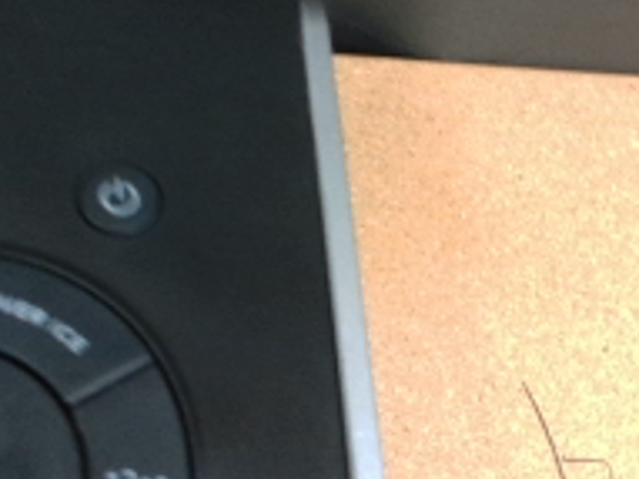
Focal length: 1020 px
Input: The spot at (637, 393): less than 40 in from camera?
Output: yes
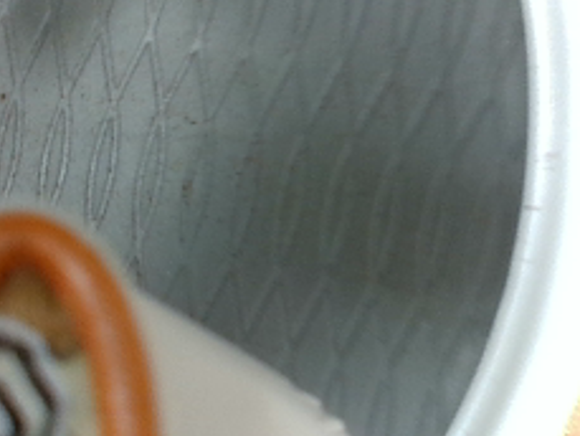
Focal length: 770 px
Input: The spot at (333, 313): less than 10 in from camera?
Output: yes
